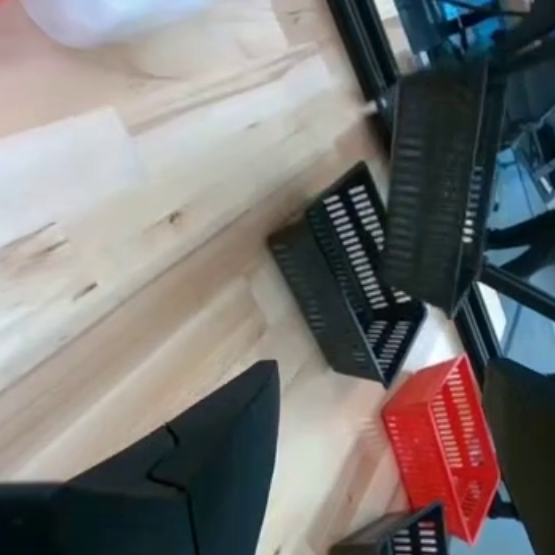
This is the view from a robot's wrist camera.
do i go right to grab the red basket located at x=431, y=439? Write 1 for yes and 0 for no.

1

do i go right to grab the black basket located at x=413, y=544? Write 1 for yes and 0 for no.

1

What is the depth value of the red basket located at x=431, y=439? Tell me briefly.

The depth of the red basket located at x=431, y=439 is 0.478m.

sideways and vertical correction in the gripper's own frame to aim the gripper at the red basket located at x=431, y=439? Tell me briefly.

Shift 0.078m to the right and 0.234m down.

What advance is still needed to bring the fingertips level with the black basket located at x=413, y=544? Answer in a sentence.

The approach depth from the fingertips to the black basket located at x=413, y=544 is about 0.255m.

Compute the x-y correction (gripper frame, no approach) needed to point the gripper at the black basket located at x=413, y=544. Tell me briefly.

Shift 0.058m to the right and 0.307m down.

